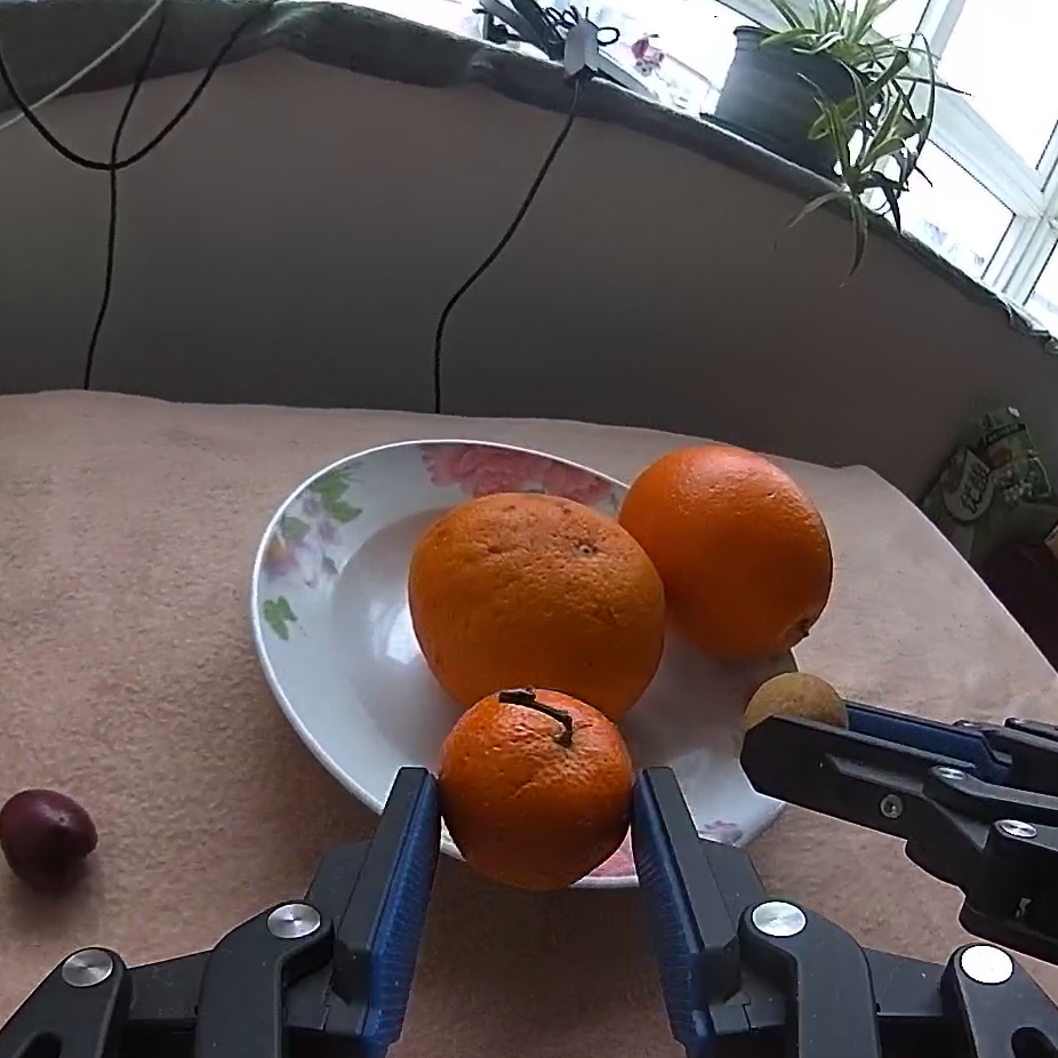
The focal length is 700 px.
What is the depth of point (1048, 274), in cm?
149.6
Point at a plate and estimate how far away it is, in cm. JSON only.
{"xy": [322, 579], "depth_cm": 20.2}
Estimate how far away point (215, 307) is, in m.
0.372
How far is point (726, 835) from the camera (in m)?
0.169
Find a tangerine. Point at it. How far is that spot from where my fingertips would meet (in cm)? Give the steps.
Where the fingertips would meet: pixel (534, 789), depth ≈ 13.1 cm
Tangerine: pixel (536, 791), depth ≈ 11.0 cm
Ahead = object depth − fingertip depth = 11.0 − 13.1 = -2.1 cm
Right of the fingertips ≈ 0.0 cm
Down from the fingertips ≈ -0.5 cm
Total distance = √(ahead² + right² + down²) = √((-2.1)² + 0.0² + (-0.5)²) = 2.2 cm
